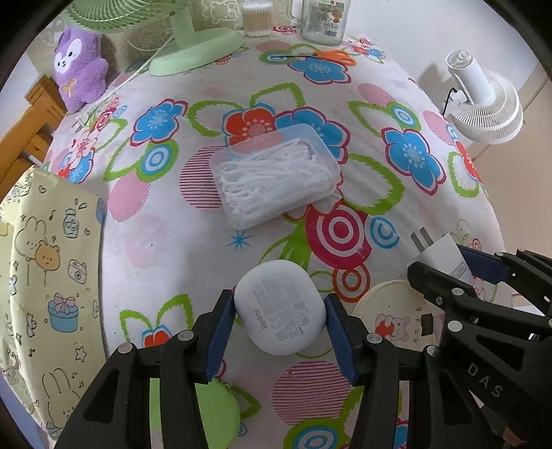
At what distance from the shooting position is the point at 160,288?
143mm

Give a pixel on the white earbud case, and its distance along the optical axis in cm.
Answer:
[280, 313], 10.3 cm

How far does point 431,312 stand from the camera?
0.428 feet

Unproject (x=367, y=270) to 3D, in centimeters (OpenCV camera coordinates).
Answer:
(6.7, 2.2, 14.8)

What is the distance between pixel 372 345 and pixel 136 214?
197 millimetres

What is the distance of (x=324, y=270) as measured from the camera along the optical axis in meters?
0.148

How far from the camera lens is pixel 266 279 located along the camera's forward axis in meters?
0.108

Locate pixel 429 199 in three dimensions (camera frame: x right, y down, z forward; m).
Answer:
(0.145, -0.040, 0.164)

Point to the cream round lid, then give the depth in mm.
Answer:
[390, 311], 132 mm

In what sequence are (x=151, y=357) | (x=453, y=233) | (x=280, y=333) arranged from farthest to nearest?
(x=453, y=233)
(x=280, y=333)
(x=151, y=357)

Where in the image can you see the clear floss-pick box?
(276,176)

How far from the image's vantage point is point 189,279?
145 mm

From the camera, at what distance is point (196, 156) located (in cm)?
17.3

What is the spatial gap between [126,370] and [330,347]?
0.127 m

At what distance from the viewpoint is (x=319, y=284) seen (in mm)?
145

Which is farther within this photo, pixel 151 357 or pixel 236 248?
pixel 236 248

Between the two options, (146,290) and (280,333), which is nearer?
(280,333)

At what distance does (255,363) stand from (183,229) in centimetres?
11.4

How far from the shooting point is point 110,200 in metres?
0.163

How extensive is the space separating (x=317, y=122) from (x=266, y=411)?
10.07 inches
